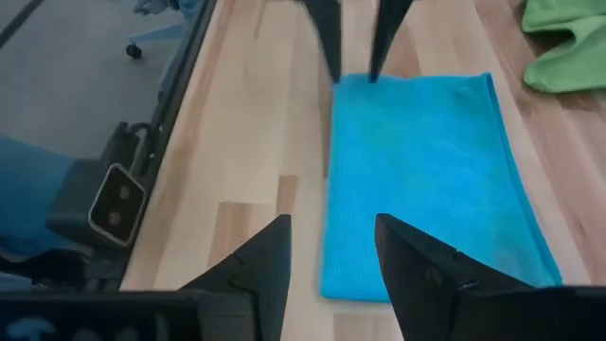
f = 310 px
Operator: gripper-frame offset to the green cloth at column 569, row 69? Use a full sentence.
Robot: Expressed in the hand's own frame, the displacement to the green cloth at column 569, row 69 is 0.254 meters to the right, 0.044 meters up and 0.226 meters forward.
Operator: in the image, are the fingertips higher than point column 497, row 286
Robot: Yes.
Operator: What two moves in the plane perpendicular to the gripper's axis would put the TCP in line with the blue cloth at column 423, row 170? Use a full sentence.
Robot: The sideways and vertical offset from the gripper's axis to the blue cloth at column 423, row 170 is 0.085 meters to the right and 0.030 meters down.
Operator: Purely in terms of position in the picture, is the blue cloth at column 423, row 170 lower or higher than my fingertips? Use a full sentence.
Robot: In the picture, the blue cloth at column 423, row 170 appears higher than the fingertips.
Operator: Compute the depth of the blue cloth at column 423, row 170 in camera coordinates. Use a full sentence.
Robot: The range from the camera to the blue cloth at column 423, row 170 is 0.247 meters.
